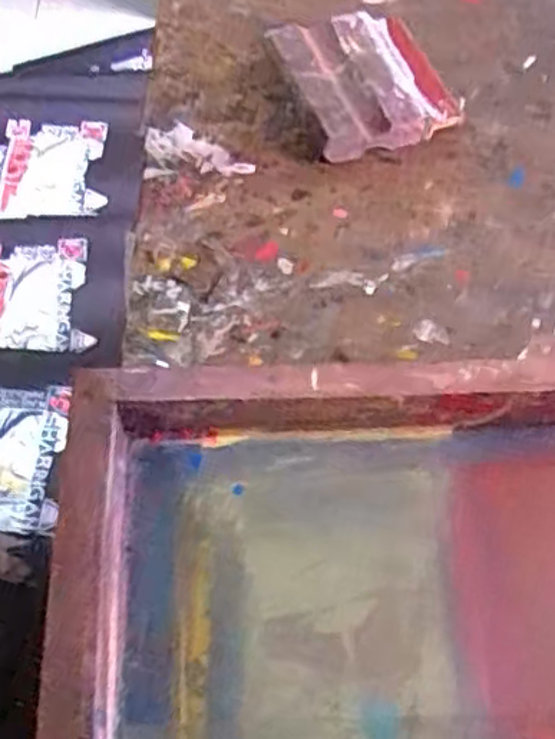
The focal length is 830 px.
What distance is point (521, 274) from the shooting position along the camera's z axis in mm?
555

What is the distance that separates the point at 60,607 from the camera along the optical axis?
393 mm

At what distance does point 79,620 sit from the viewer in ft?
1.271

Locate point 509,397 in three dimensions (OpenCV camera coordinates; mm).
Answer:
(133, 17, 465)

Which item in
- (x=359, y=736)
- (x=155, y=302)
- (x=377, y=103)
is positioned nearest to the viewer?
(x=359, y=736)

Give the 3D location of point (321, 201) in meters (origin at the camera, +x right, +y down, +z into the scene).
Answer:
(0.033, -0.117, 0.598)

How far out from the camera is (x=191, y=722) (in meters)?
0.395

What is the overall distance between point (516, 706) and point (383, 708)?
0.222 feet

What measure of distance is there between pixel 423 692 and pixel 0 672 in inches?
8.88

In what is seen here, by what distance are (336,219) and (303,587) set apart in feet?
0.890

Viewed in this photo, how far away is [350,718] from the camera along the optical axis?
394mm

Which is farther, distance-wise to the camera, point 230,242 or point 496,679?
point 230,242

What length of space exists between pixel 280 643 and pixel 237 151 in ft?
1.205

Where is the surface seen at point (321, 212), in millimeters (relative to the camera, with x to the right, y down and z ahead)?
(33, -108, 593)

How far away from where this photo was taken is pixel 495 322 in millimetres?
533

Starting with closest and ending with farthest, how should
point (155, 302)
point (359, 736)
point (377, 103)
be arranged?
point (359, 736) → point (155, 302) → point (377, 103)

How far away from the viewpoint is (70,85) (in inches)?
64.84

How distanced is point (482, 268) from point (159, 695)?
0.340 metres

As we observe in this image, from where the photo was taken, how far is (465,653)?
0.415 metres

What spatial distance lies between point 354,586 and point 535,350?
0.628 ft

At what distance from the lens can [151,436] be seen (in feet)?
1.576

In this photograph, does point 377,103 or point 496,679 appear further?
point 377,103
